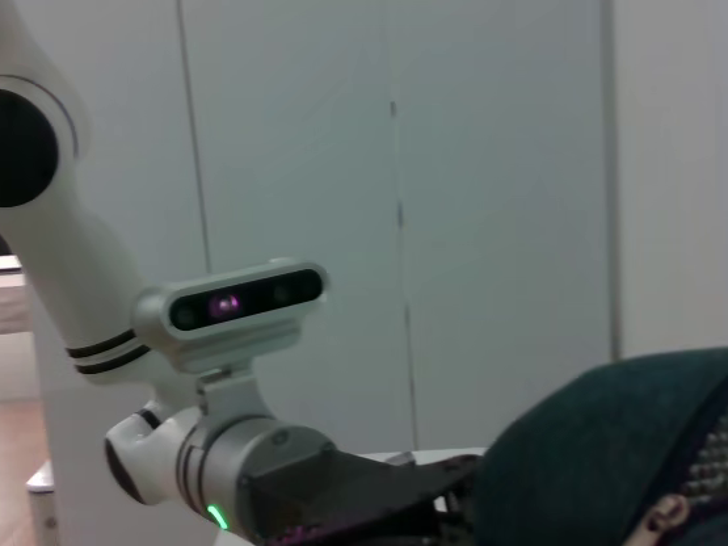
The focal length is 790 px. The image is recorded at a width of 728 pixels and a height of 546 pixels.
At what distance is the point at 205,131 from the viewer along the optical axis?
1.222 meters

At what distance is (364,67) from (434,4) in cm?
13.8

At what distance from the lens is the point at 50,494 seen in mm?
1779

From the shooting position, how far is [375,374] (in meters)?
1.263

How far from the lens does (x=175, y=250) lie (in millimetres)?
1244

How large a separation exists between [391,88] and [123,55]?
40.8cm

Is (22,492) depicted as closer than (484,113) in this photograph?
No

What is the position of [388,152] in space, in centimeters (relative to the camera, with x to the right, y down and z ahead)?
(3.8, -18.4, 121.7)

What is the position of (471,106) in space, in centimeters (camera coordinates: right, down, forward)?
(16.2, -25.0, 120.3)

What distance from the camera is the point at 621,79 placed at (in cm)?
115.4

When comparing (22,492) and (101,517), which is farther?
(22,492)

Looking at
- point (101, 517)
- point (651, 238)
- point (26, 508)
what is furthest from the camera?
point (26, 508)

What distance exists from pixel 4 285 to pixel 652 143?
12.421 ft

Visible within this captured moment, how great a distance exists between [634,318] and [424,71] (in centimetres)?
48.5

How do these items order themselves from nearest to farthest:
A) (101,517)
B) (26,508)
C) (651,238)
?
(651,238), (101,517), (26,508)

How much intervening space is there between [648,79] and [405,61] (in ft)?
1.140

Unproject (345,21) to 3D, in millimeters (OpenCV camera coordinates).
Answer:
(-28, -377, 1198)

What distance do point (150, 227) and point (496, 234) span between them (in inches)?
21.16

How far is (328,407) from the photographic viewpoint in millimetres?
1274

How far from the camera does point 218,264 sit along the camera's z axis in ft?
4.093

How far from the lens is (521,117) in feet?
3.941

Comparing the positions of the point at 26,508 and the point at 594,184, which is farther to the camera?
the point at 26,508

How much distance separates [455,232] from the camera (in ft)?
4.024
